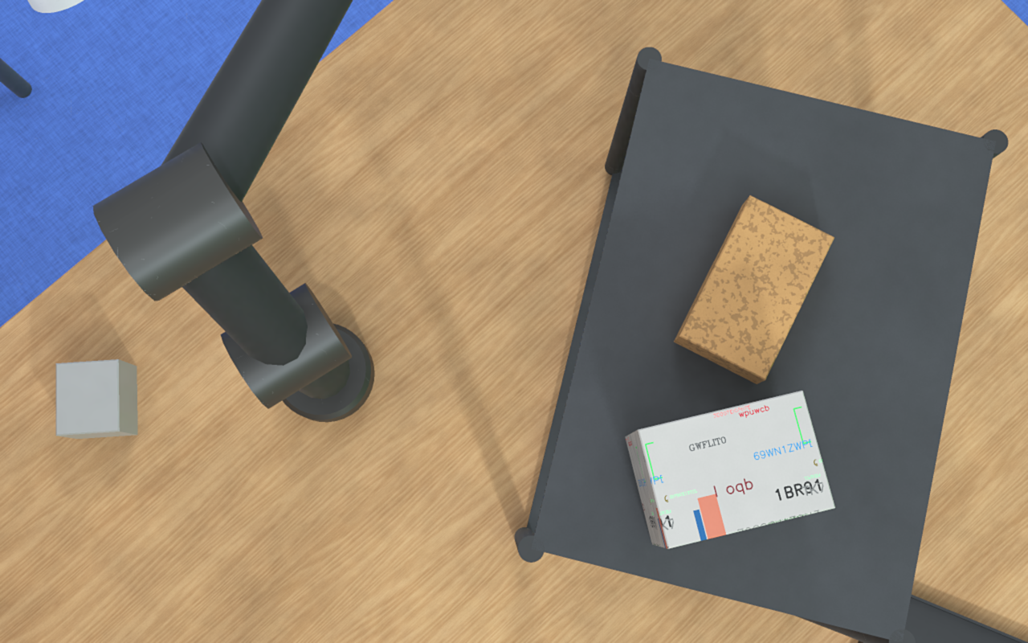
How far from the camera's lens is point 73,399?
3.089 feet

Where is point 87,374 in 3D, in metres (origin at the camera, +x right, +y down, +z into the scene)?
(-0.356, 0.044, 0.945)

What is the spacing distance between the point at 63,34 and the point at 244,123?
4.498 ft

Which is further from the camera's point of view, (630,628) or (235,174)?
(630,628)

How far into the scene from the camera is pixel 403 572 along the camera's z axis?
38.21 inches

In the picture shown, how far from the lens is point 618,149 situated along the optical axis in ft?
3.13

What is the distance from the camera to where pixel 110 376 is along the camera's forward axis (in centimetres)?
94.5

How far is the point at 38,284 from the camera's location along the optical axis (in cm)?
178.2

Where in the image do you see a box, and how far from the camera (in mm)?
[754, 290], 727 mm

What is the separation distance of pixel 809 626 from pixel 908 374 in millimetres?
316

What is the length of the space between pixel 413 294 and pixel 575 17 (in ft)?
0.99

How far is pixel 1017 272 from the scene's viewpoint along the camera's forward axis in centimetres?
101.7

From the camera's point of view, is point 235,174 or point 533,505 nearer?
point 235,174

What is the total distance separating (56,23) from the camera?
1.85 m

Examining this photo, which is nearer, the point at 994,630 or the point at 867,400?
the point at 867,400

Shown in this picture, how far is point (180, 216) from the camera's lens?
613 mm

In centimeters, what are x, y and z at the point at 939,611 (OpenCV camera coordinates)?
(36.4, 24.8, 96.6)

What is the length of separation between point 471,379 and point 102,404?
0.31m
